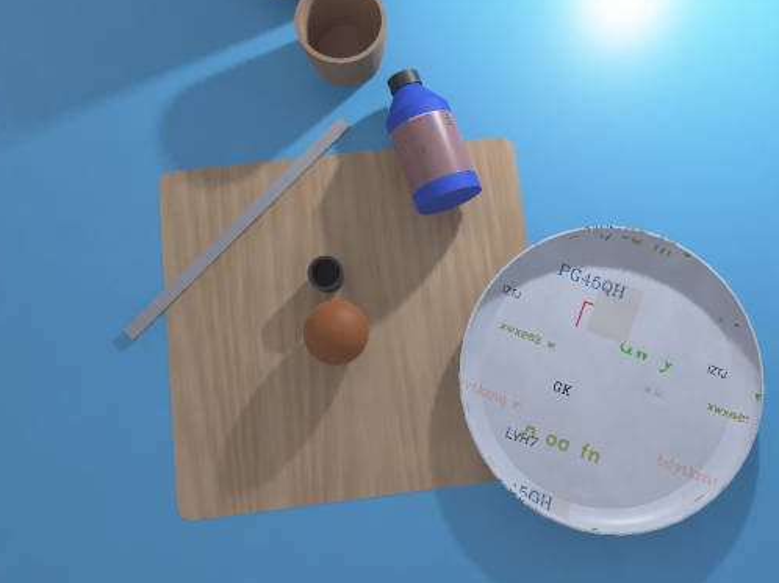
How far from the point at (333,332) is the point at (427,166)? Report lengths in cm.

16.4

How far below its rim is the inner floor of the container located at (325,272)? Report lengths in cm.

2.1

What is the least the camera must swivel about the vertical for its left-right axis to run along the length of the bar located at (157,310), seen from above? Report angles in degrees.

47

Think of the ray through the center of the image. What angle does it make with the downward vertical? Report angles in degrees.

9

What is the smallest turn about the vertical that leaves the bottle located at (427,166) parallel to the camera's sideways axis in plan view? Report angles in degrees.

70

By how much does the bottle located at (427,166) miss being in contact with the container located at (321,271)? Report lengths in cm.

8.2

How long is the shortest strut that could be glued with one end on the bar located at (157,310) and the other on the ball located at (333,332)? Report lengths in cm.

10.4

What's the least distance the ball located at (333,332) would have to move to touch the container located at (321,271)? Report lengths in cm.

1.0

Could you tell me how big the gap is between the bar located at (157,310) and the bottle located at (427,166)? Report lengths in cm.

4.0

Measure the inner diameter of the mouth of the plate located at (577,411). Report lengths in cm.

26.5

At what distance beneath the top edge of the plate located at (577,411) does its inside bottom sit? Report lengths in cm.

2.0

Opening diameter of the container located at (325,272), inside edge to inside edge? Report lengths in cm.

2.5

